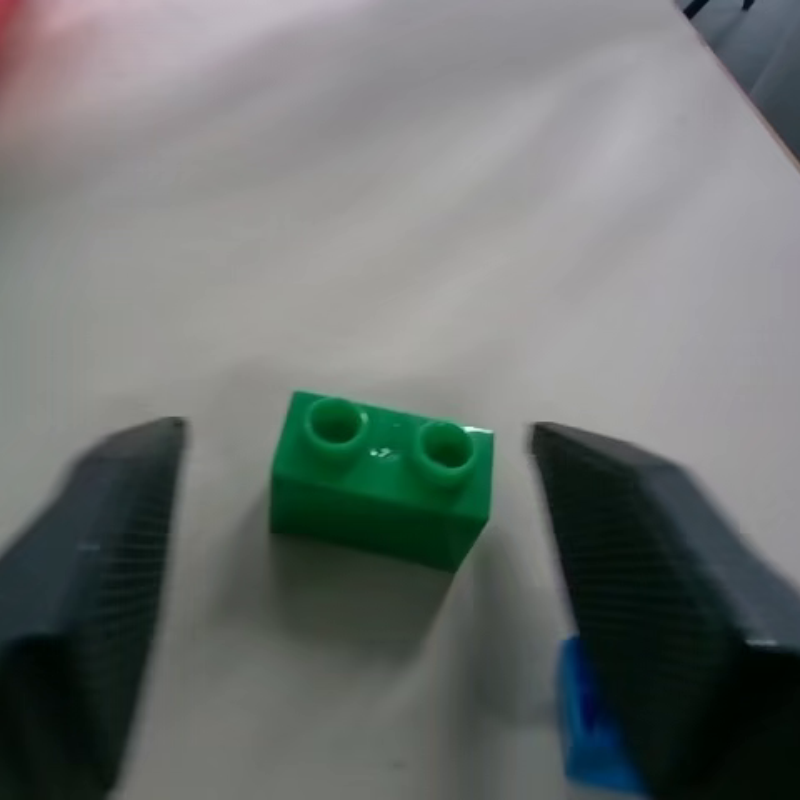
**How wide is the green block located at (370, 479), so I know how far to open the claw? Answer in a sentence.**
The green block located at (370, 479) is roughly 31 millimeters across.

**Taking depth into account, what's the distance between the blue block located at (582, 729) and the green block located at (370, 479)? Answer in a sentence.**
Between the blue block located at (582, 729) and the green block located at (370, 479), the distance is 44 millimeters.

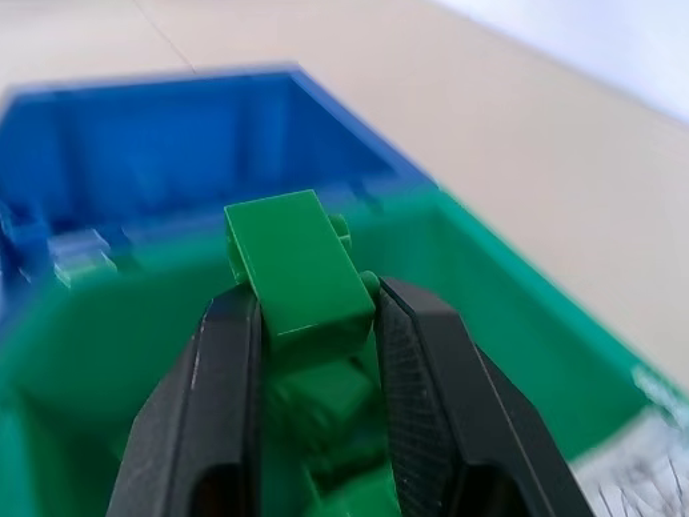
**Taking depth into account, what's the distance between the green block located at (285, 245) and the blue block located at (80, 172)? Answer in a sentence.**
Between the green block located at (285, 245) and the blue block located at (80, 172), the distance is 192 millimeters.

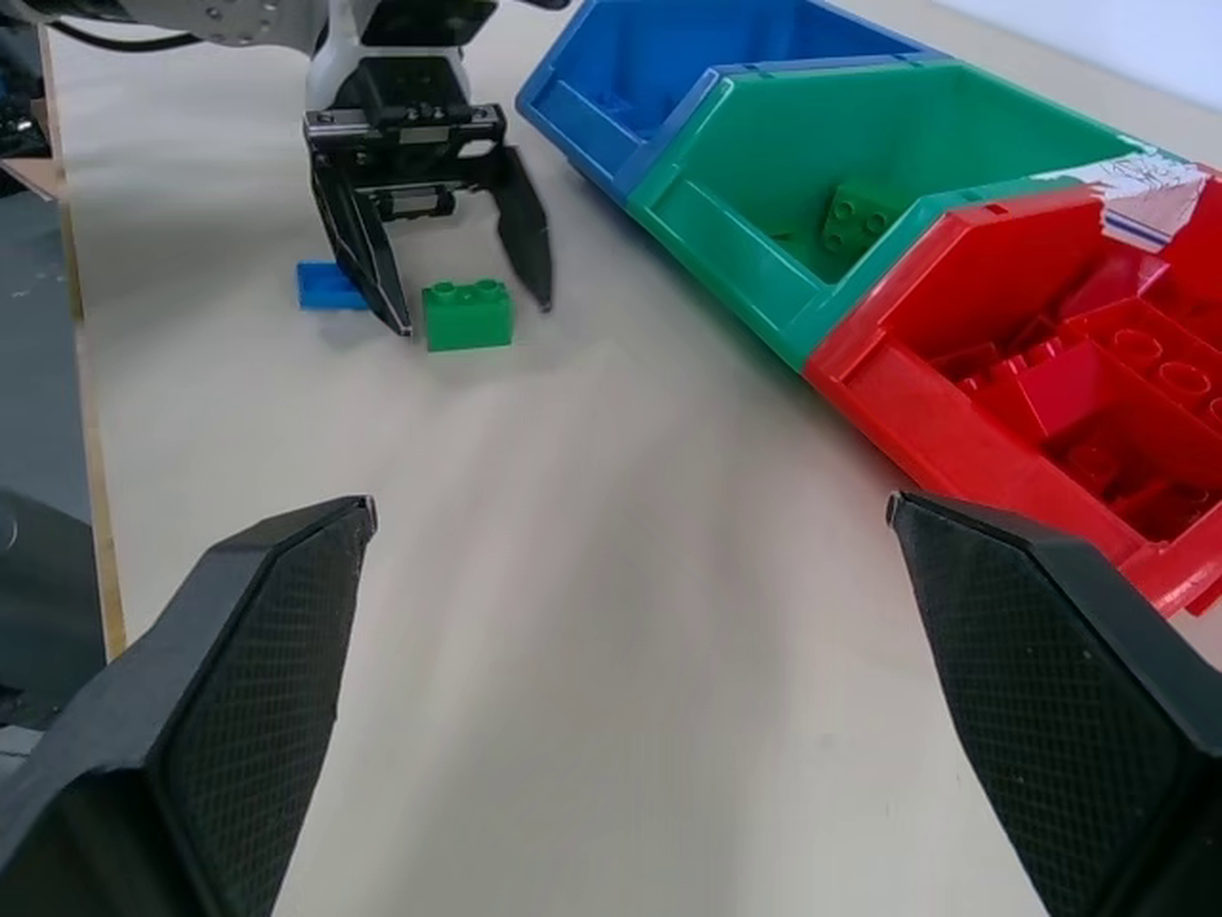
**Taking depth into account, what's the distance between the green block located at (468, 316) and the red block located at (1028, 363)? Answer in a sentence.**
Between the green block located at (468, 316) and the red block located at (1028, 363), the distance is 185 millimeters.

